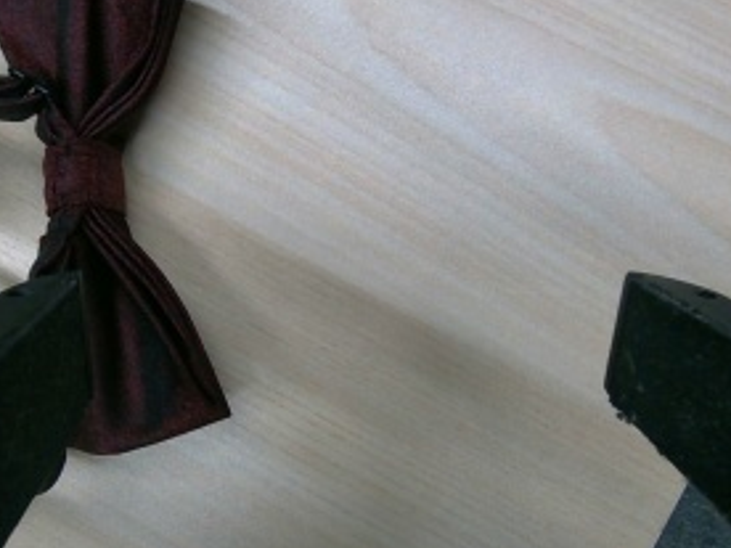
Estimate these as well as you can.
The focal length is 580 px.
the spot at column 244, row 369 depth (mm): 146
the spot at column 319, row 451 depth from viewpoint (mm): 150
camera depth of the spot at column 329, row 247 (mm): 148
